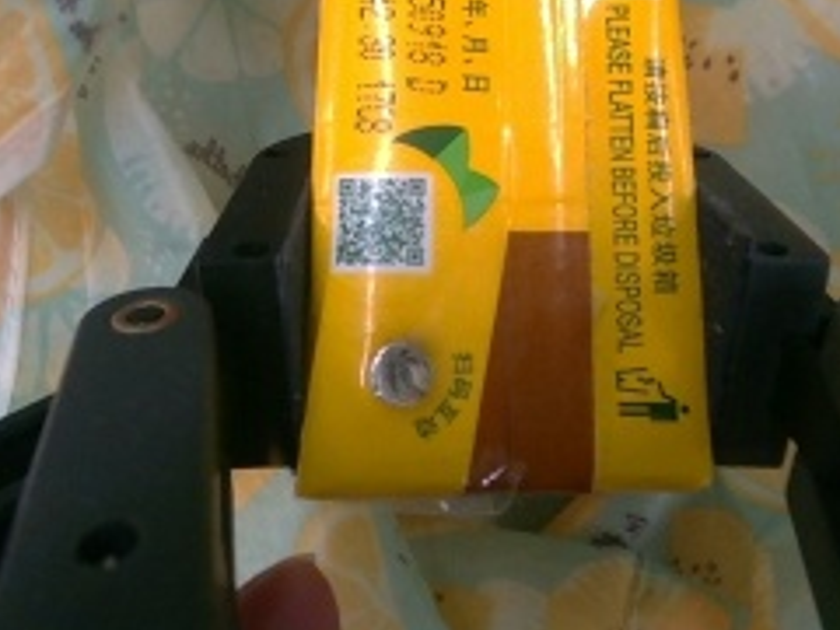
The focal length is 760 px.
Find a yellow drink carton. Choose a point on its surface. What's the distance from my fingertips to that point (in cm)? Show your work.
Where the fingertips would meet: pixel (464, 181), depth ≈ 10.8 cm
Yellow drink carton: pixel (509, 320), depth ≈ 8.4 cm
Forward = object depth − fingertip depth = 8.4 − 10.8 = -2.4 cm
Right of the fingertips ≈ 0.4 cm
Down from the fingertips ≈ 1.6 cm
Total distance = √(forward² + right² + down²) = √((-2.4)² + 0.4² + 1.6²) = 2.9 cm
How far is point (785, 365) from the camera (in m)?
0.080
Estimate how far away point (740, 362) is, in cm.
8.0
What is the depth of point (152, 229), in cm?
13.4
